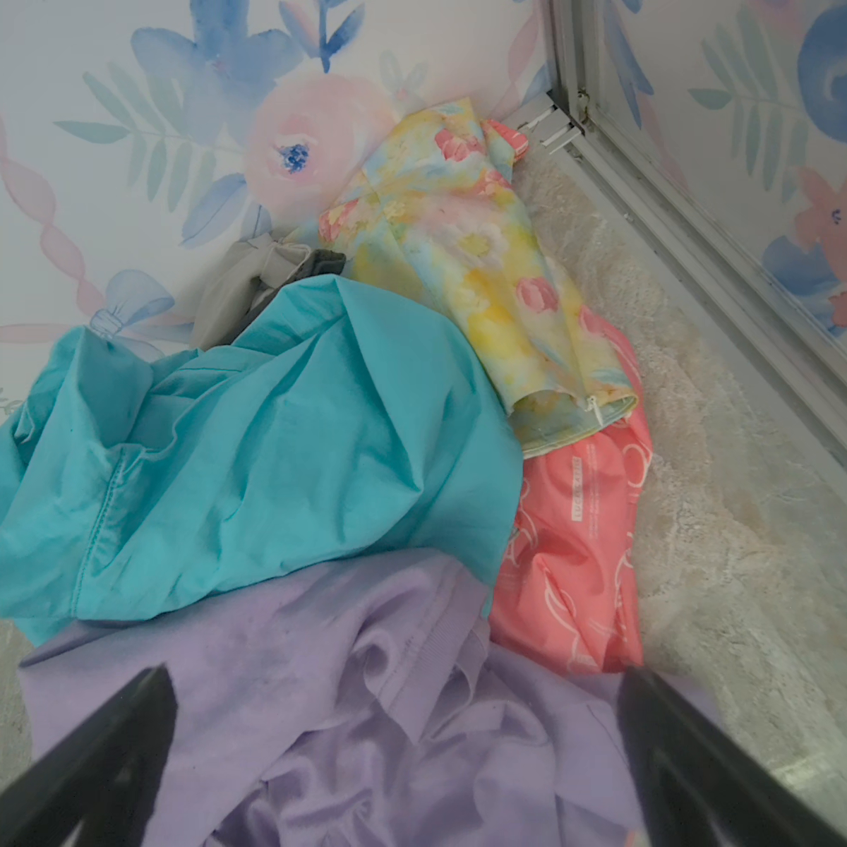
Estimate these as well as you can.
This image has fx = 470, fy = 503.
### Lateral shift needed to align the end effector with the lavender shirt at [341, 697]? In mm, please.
26 millimetres left

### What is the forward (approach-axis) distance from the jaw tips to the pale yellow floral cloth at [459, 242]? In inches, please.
10.6 inches

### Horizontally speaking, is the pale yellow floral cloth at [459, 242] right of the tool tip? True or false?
true

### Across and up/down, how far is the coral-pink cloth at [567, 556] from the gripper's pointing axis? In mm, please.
101 millimetres right and 101 millimetres down

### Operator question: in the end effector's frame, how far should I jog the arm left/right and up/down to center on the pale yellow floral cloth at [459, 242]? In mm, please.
45 millimetres right and 47 millimetres up

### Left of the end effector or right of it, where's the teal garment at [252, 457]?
left

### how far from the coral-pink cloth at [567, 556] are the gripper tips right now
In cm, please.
20.8 centimetres

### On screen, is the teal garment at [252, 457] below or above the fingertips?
above

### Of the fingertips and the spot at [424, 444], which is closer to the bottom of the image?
the fingertips

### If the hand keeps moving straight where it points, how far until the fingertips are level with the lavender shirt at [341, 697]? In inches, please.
3.8 inches

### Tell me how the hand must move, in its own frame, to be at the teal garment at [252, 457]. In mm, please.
71 millimetres left, 35 millimetres down and 147 millimetres forward

